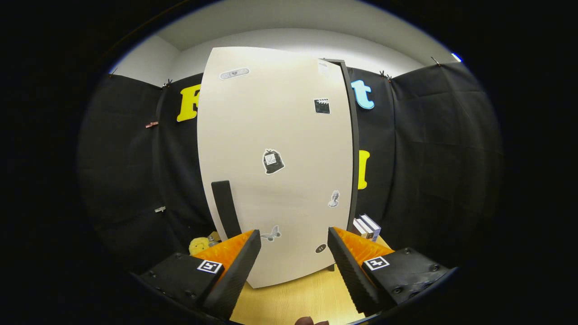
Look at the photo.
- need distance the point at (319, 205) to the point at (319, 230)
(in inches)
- 3.5 inches
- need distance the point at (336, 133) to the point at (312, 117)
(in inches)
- 2.9 inches
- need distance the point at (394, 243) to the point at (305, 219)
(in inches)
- 45.8 inches
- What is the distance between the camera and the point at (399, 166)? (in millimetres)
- 918 millimetres
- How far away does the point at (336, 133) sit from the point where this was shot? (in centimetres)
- 32.4 centimetres
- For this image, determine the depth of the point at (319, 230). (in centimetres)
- 35.2 centimetres
